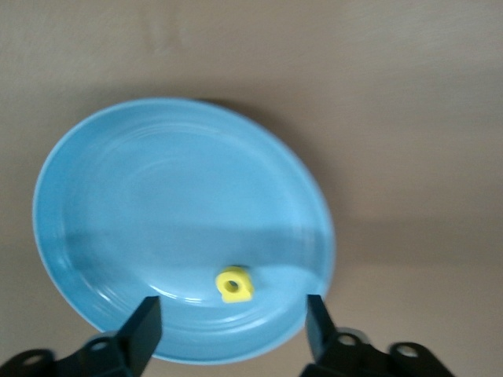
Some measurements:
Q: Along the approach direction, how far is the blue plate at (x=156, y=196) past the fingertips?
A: 4.6 centimeters
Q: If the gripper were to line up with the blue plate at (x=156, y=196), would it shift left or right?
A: left
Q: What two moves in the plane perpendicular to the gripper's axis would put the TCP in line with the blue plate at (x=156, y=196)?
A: left: 5.5 centimeters, then up: 5.5 centimeters
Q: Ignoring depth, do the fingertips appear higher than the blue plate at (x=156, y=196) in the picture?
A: no
